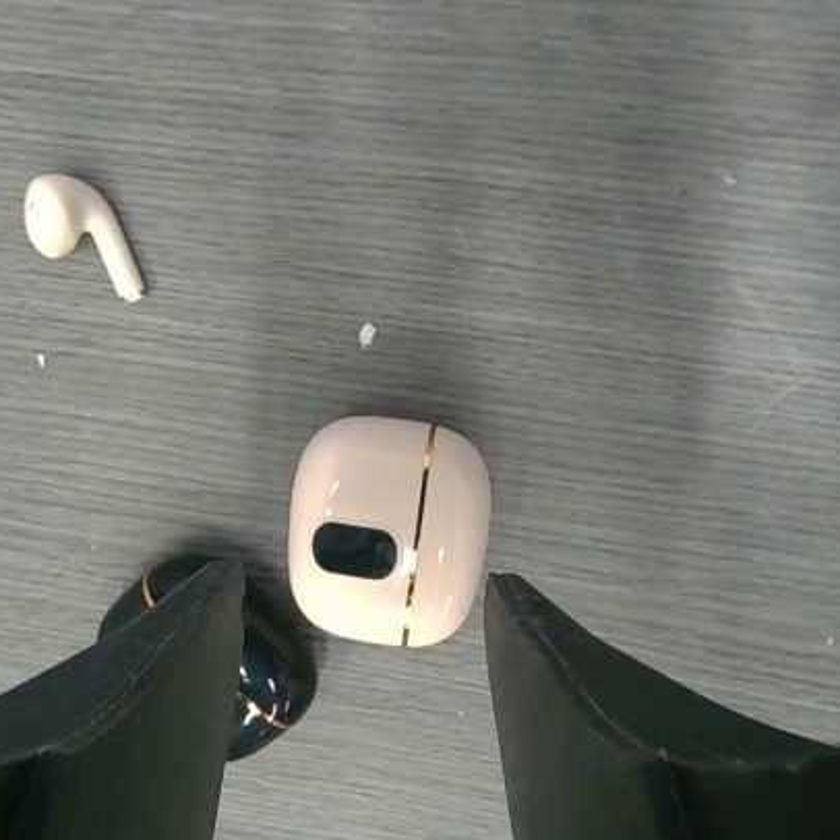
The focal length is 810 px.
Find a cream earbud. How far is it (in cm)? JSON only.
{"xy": [63, 207], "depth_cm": 17.3}
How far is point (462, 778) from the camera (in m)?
0.223
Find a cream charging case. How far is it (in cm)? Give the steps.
Pixel: (394, 495)
Edges: (373, 643), (402, 421)
Size in pixels = sqrt((402 - 373)^2 + (643 - 421)^2) = 224 px
True size: about 5.1 cm
Depth = focal length * true size / size in pixels = 810 * 5.1 / 224 = 18.4 cm
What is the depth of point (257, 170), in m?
0.175
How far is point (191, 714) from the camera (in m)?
0.109
